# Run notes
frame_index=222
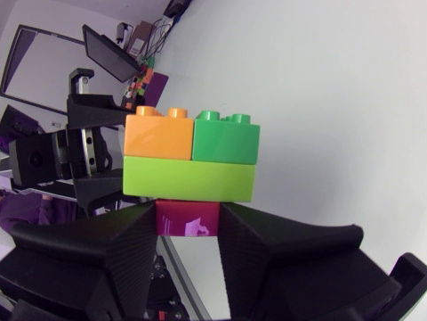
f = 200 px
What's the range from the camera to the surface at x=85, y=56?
1.8m
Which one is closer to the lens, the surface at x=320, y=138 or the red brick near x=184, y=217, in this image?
The red brick near x=184, y=217
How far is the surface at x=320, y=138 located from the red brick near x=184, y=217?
0.2m
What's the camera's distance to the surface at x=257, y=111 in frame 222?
0.3m
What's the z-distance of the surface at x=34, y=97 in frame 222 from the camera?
1.6m
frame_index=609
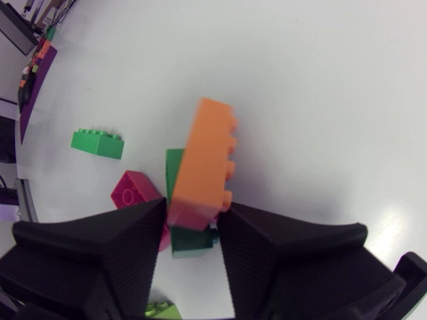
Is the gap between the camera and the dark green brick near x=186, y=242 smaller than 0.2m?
Yes
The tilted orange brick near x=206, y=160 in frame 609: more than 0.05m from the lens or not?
Yes
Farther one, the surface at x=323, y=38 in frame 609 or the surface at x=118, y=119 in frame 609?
The surface at x=118, y=119 in frame 609
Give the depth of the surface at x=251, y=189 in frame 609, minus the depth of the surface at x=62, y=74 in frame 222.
-1.6m
